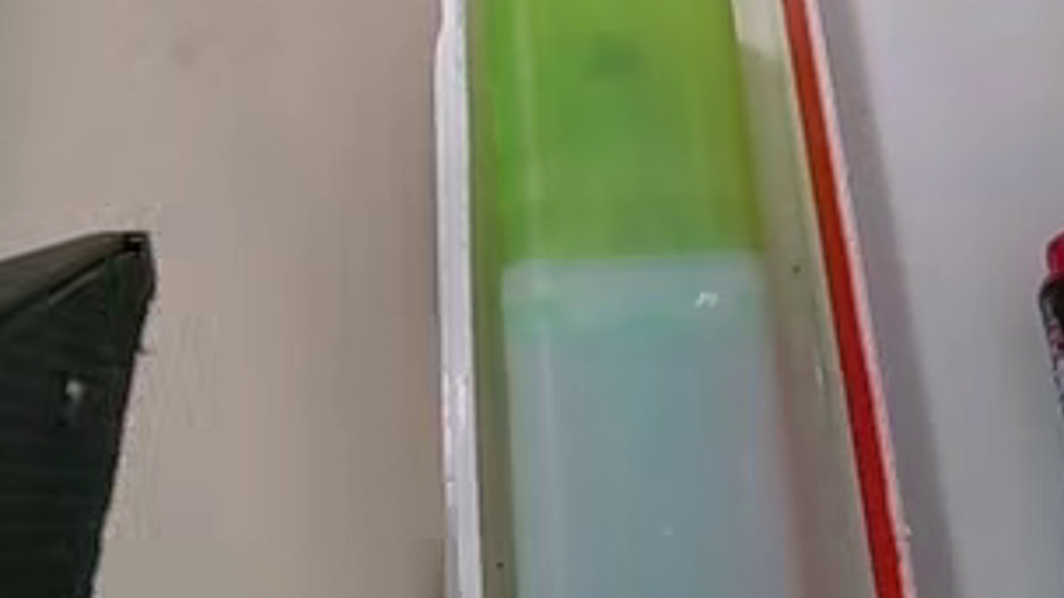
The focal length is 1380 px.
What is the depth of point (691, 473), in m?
0.144
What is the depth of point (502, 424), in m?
0.148
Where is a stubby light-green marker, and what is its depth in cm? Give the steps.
Pixel: (624, 361)
Opposite edges: (487, 475), (781, 458)
Span in pixels = √((781 − 487)² + (475 − 458)²) = 294 px
Real span ≈ 3.1 cm
Distance = focal length × real span / span in pixels = 1380 × 3.1 / 294 = 14.6 cm
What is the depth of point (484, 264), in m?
0.155
